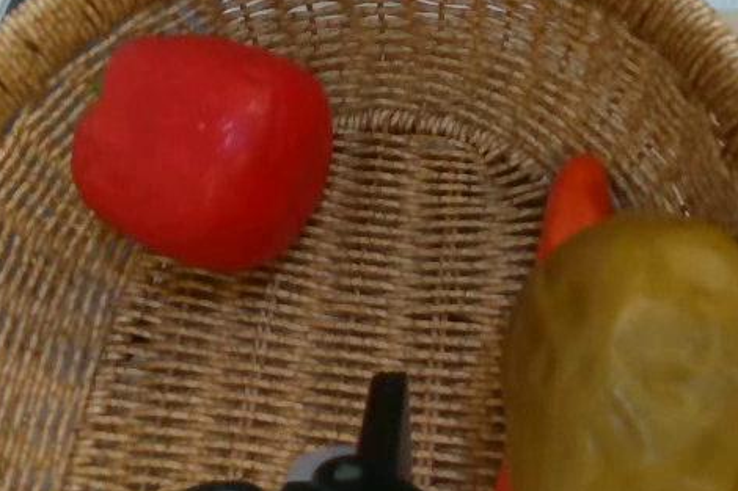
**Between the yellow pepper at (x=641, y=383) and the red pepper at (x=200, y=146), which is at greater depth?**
The red pepper.

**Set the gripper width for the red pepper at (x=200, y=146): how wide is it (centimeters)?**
7.4 cm.

